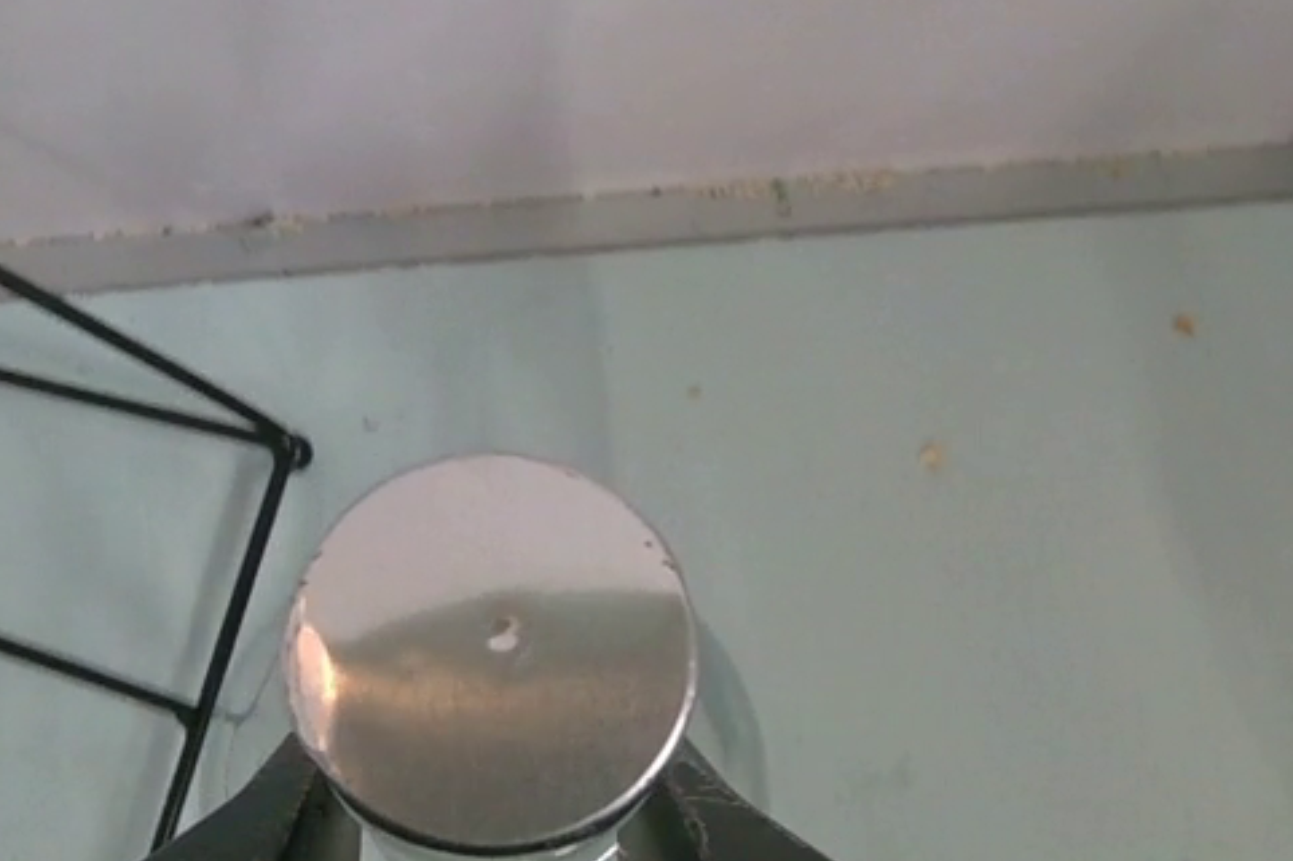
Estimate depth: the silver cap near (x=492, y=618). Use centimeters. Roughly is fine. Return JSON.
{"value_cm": 9}

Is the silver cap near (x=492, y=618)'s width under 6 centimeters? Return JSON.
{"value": true}

